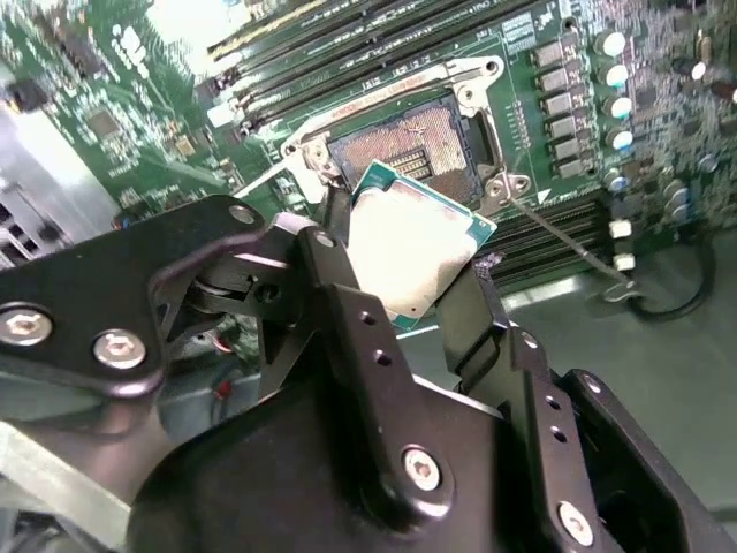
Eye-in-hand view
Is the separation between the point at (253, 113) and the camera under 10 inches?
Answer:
yep
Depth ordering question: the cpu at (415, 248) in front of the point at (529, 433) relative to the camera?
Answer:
nope
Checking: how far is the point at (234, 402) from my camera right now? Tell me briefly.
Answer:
11.0 inches or so.
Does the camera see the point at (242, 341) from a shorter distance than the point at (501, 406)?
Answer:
nope
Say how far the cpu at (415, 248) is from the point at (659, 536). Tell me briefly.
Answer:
About 3.7 inches apart.
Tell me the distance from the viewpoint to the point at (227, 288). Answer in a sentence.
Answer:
I'd estimate 4.1 inches.
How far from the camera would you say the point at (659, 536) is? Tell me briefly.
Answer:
Roughly 3.2 inches.
